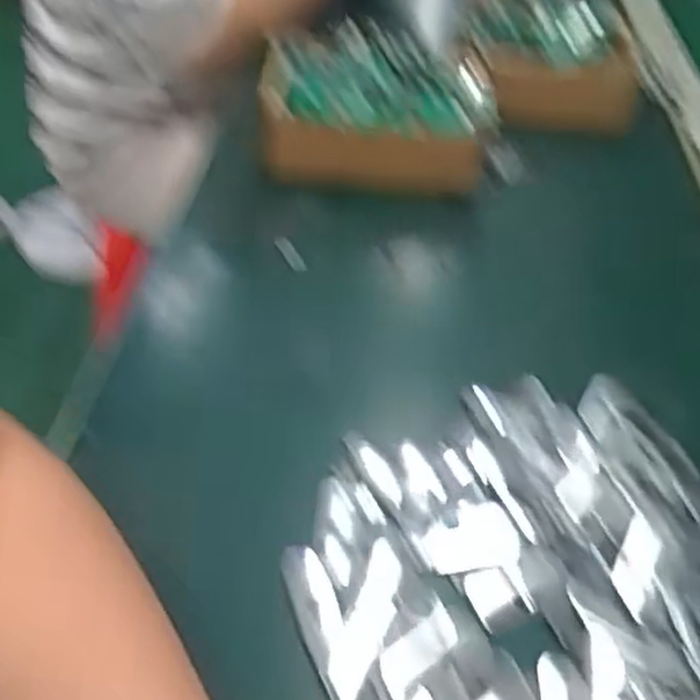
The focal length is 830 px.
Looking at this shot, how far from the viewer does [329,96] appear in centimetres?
61.7

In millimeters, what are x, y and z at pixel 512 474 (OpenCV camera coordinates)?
(82, 63, 417)

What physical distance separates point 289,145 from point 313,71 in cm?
5.8

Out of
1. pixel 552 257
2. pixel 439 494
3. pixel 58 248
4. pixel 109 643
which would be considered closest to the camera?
pixel 109 643

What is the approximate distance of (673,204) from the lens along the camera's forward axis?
74.3 centimetres

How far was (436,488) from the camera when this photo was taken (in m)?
0.409

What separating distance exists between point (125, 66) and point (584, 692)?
0.765 metres

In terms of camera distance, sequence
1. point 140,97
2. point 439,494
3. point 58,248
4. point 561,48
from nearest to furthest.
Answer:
point 439,494
point 561,48
point 140,97
point 58,248

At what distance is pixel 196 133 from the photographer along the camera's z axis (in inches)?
35.31

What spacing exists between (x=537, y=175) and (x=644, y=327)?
189 millimetres

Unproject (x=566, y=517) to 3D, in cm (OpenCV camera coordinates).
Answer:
(10.5, 8.1, 40.0)

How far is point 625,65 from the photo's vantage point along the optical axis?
709 millimetres

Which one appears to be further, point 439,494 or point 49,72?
point 49,72

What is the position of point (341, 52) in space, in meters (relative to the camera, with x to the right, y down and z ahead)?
(-0.007, -0.228, 0.638)

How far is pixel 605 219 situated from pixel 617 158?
60 mm

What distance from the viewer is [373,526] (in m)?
0.398

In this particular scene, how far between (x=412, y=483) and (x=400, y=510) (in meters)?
0.016

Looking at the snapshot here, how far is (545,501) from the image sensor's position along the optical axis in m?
0.405

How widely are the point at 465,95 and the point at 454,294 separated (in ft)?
0.709

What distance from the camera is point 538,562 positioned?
38.2 cm

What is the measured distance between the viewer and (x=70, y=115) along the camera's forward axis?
95.1cm

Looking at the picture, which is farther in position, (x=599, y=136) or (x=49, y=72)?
(x=49, y=72)

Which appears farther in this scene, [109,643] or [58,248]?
[58,248]
